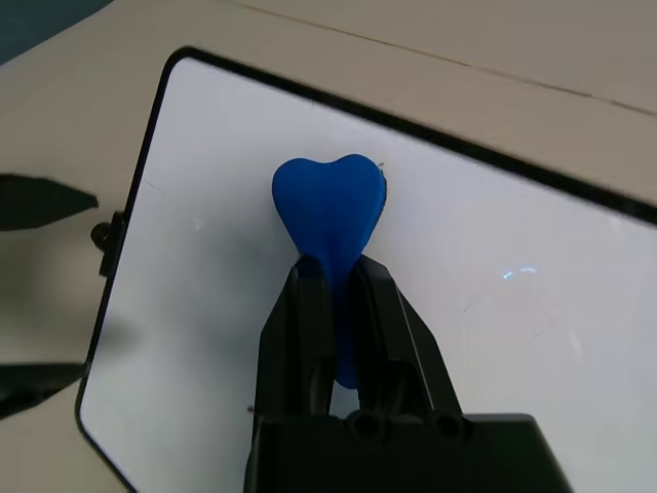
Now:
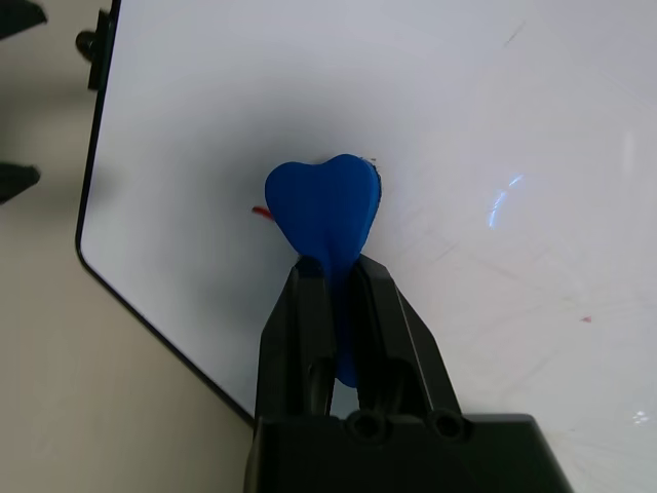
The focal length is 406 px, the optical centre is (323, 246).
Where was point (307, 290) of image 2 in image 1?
on the gripper
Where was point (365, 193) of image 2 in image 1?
moved
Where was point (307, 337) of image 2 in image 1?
on the gripper
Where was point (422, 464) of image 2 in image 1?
on the gripper
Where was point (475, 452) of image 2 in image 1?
on the gripper
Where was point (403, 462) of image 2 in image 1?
on the gripper
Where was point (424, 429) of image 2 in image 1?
on the gripper
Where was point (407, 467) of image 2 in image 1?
on the gripper
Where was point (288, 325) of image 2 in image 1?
on the gripper
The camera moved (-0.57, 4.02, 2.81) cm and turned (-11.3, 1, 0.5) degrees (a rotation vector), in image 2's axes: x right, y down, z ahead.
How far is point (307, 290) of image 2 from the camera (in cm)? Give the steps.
Match in image 1: it moves with the camera, so can't triangulate
Estimated depth ≈ 10.2 cm
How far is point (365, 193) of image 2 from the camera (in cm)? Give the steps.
Match in image 1: it moved, so can't triangulate
Estimated depth ≈ 12.1 cm
